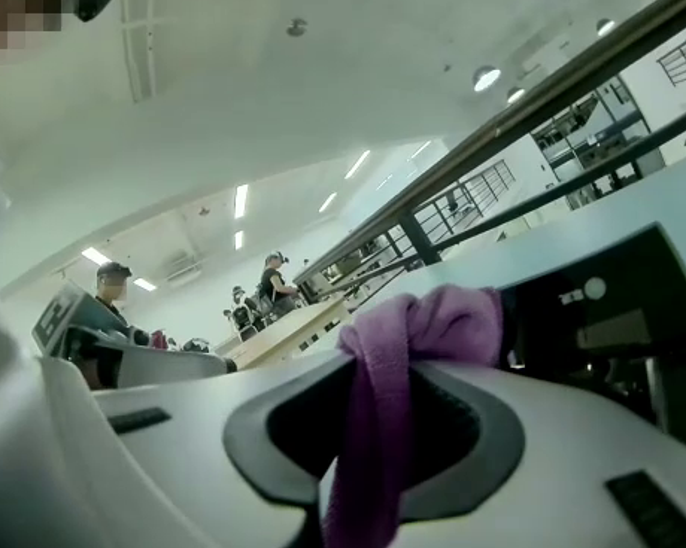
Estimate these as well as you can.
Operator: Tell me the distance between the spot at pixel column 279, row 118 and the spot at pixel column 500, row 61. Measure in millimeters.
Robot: 4243 mm.
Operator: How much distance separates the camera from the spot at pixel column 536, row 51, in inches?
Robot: 78.8 in.
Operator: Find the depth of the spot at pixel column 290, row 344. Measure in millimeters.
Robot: 1095 mm.
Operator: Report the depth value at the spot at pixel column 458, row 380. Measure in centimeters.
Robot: 7.4 cm.
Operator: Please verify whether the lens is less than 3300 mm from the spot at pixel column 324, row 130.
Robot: Yep.
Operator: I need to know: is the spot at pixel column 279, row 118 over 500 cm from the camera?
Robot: Nope.
